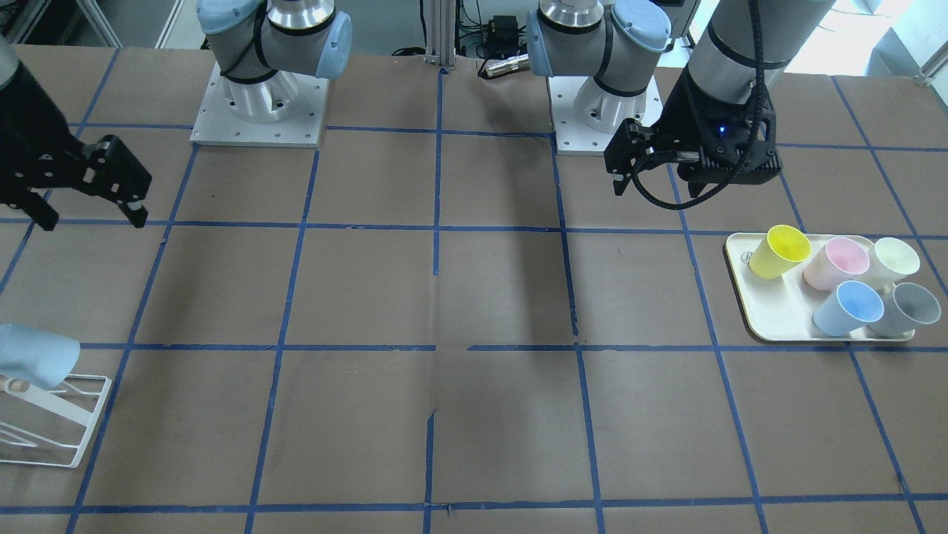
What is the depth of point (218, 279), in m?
0.90
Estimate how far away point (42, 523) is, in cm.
69.5
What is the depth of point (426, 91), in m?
1.15
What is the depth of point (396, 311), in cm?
88.4
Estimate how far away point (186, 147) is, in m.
1.04
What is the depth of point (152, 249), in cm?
91.6
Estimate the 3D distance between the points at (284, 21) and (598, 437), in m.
0.84
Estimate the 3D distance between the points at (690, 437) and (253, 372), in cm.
69.0
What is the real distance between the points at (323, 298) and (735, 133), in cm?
68.0
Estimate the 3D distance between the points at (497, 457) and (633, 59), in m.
0.74
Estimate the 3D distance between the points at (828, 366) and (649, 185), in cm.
45.0
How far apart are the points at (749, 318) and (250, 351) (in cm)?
84.6
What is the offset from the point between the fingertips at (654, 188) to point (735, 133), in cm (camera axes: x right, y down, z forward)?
1.1, -2.1, -17.2
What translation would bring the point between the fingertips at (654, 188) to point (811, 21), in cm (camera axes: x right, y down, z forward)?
3.2, -8.4, -24.0
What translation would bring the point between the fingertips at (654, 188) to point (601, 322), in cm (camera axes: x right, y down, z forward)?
0.4, 18.7, 27.3
